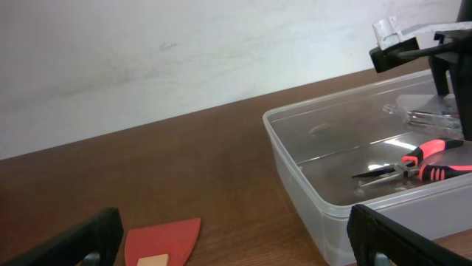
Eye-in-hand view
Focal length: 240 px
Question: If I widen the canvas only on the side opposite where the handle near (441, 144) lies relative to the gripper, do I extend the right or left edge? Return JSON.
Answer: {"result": "left"}

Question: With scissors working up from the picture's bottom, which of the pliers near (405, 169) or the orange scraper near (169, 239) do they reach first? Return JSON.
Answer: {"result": "the orange scraper"}

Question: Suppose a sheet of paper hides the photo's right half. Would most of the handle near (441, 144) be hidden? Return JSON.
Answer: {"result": "yes"}

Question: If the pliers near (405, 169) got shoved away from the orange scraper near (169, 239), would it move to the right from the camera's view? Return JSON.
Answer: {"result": "yes"}

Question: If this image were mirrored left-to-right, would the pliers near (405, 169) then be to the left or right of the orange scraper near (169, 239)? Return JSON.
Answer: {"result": "left"}

